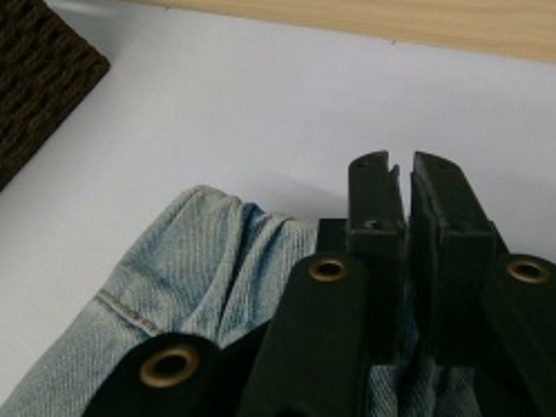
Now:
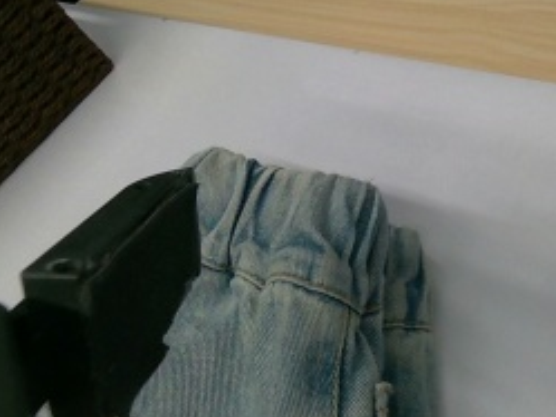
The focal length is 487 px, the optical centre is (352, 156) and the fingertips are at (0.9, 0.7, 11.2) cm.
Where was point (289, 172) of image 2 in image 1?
[301, 226]
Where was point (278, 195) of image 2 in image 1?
[284, 259]
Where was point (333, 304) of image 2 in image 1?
out of view
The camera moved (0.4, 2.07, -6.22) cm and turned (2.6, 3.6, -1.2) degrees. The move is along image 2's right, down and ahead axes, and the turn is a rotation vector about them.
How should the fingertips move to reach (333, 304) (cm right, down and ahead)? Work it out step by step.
Same point in image 1: out of view, so can't triangulate
Depth by eye ≈ 15.7 cm
Right of the camera = (x − centre x) × depth ÷ focal length = (333 − 352) × 15.7 ÷ 487 = -0.6 cm
Down from the camera = (y − centre y) × depth ÷ focal length = (304 − 156) × 15.7 ÷ 487 = 4.8 cm
From the fingertips = (right, down, depth) − fingertips = (-0.6, 4.8, 15.7) − (0.9, 0.7, 11.2) = (-1.5, 4.1, 4.5) cm
Between the fingers? no
